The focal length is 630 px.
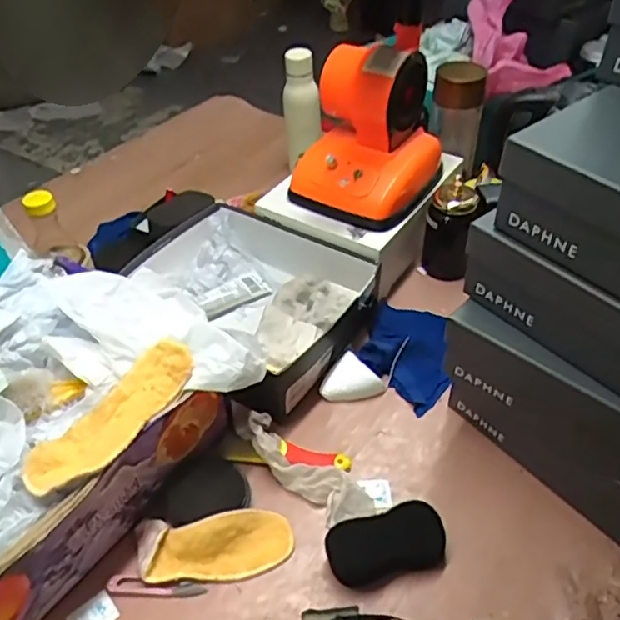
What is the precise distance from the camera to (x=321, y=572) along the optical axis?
2.194 ft

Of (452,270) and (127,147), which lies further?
(127,147)

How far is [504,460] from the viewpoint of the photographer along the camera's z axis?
0.765m

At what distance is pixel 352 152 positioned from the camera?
0.926 meters

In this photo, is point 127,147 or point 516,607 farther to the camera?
point 127,147

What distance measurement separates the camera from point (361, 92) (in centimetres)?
87.3

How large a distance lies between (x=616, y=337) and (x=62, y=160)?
2268 millimetres

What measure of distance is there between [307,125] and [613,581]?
0.859m

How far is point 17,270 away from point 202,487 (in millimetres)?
351

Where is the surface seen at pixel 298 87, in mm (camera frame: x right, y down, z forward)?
(-19, -384, 1078)

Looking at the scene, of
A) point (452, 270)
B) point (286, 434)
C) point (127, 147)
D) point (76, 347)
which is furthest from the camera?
point (127, 147)

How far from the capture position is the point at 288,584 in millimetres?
664

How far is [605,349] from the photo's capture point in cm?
57.3

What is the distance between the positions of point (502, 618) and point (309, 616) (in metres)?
0.193

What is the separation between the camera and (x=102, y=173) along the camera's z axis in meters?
1.240

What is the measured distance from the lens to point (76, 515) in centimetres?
60.0

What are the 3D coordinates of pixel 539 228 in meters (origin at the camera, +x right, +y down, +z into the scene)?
(0.211, -0.075, 0.576)

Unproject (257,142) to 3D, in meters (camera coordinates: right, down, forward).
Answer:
(-0.104, -0.333, 1.247)

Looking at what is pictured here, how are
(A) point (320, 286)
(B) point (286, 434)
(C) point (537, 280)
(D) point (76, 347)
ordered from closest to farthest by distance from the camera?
1. (C) point (537, 280)
2. (D) point (76, 347)
3. (B) point (286, 434)
4. (A) point (320, 286)

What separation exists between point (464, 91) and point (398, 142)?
0.788 feet

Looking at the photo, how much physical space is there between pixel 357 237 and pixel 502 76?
0.444 m

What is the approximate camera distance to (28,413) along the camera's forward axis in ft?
2.132

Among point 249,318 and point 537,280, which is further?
point 249,318
